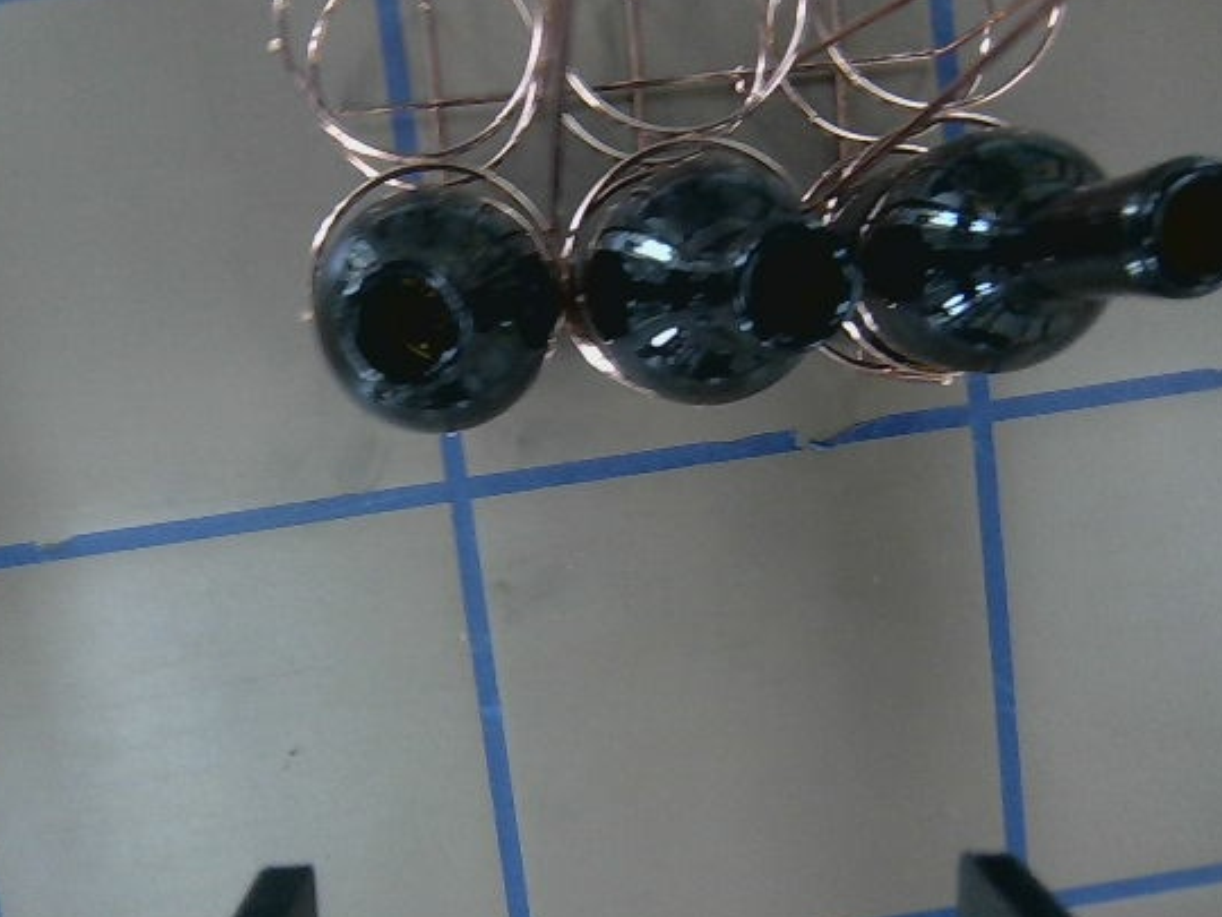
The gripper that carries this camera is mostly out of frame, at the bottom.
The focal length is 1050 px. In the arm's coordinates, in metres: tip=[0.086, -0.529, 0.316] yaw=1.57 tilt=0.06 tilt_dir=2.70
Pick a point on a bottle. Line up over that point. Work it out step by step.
Bottle: at (996, 241)
Spot straight below the gripper: (563, 583)
Offset right in the image ≈ 0.114 m
Offset up in the image ≈ 0.116 m
Image right, in the arm's axes = (cos(yaw), sin(yaw)) = (cos(1.57), sin(1.57)) = (0.001, 1.000)
Image up, in the arm's axes = (-sin(yaw), cos(yaw)) = (-1.000, 0.001)
Move = offset right × image right + offset up × image up = 0.114 × (0.001, 1.000) + 0.116 × (-1.000, 0.001) = (-0.116, 0.114) m
Goal = tip + move = (0.086, -0.529) + (-0.116, 0.114) = (-0.030, -0.415) m
Length of the move = √((-0.116)² + 0.114²) = 0.163 m
Lined up before moving (within 0.02 m)? 0.163 ≥ 0.02, so no
